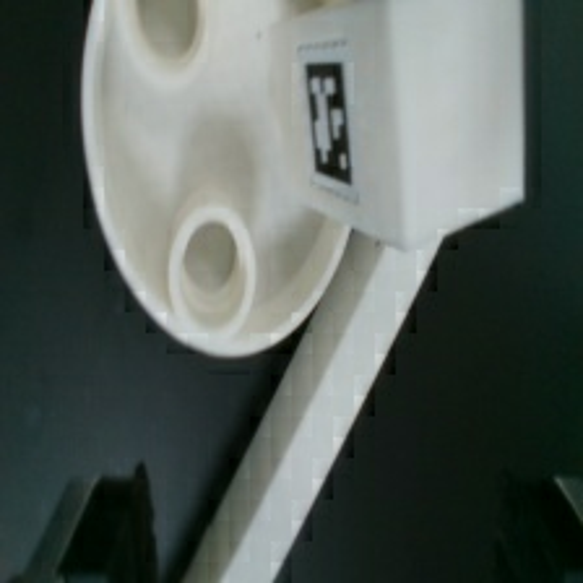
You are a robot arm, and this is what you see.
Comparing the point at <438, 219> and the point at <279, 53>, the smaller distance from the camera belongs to the point at <438, 219>.
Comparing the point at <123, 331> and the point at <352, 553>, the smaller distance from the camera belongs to the point at <123, 331>.
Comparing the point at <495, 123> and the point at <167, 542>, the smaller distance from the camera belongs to the point at <495, 123>.
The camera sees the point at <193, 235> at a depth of 17.2 centimetres.
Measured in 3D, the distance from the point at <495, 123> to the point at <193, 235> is 11.5 centimetres.
